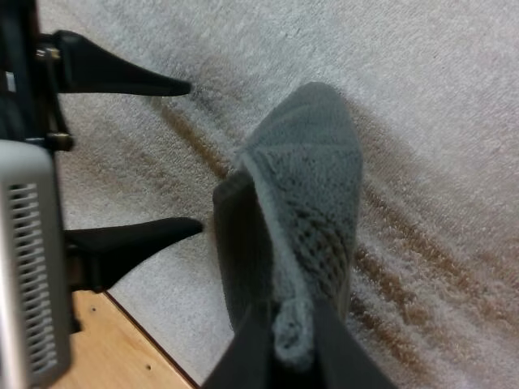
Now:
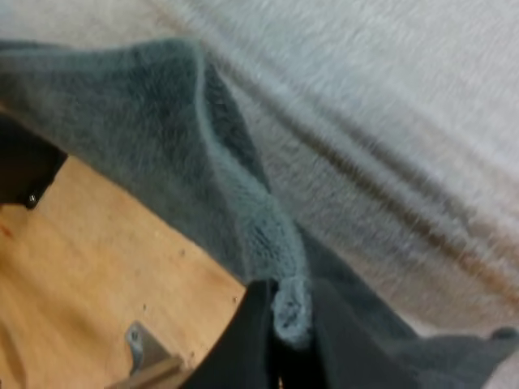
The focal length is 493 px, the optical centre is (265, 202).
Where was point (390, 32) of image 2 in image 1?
[340, 81]
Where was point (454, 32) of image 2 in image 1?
[406, 91]
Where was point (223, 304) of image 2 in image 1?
[137, 369]
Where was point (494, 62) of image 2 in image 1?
[444, 131]
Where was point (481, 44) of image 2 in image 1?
[433, 110]
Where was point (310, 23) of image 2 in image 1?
[254, 59]
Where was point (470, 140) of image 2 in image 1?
[413, 212]
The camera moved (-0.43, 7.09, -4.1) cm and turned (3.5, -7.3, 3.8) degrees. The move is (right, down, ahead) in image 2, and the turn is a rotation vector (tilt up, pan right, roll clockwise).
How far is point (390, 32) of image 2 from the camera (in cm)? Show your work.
Same point in image 1: (340, 81)
Lens distortion: small
With the camera's turn undone = (340, 81) rotated by (-3.5, 7.3, -3.8) degrees = (397, 103)
Parallax in y = 103 − 32 = 71 px
Pixels from centre = 103 − 202 = -99 px
Depth = (focal length × move down − pixels from centre × move ahead) / parallax = (493 × 7.09 − (-99) × (-4.1)) / 71 = (3495.37 − 405.9) / 71 = 3089.47 / 71 = 43.5 cm
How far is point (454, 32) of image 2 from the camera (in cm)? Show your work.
Same point in image 1: (406, 91)
Lens distortion: small
With the camera's turn undone = (406, 91) rotated by (-3.5, 7.3, -3.8) degrees = (467, 107)
Parallax in y = 107 − 32 = 75 px
Pixels from centre = 107 − 202 = -95 px
Depth = (focal length × move down − pixels from centre × move ahead) / parallax = (493 × 7.09 − (-95) × (-4.1)) / 75 = (3495.37 − 389.5) / 75 = 3105.87 / 75 = 41.4 cm
